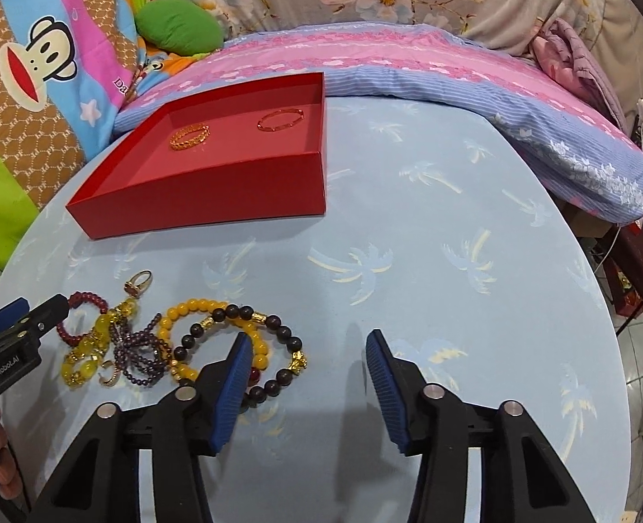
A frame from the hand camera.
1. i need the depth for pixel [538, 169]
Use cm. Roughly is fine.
36
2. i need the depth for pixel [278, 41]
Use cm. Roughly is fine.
68
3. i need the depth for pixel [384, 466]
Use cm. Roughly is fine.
10
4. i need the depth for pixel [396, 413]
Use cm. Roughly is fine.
7
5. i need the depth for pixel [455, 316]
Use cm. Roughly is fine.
14
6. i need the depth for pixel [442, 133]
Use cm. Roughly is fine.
27
